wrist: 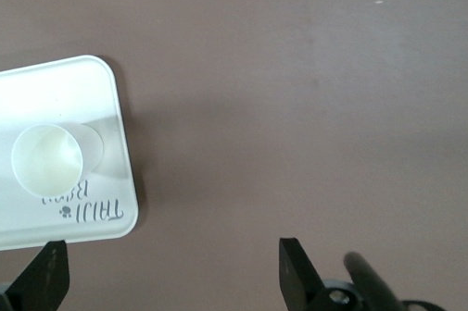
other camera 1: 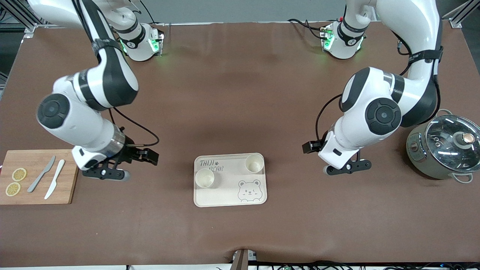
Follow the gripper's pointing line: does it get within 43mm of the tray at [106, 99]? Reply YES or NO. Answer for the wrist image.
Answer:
NO
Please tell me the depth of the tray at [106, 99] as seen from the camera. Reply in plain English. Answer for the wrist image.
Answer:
The distance between the lens and the tray at [106, 99] is 427mm.
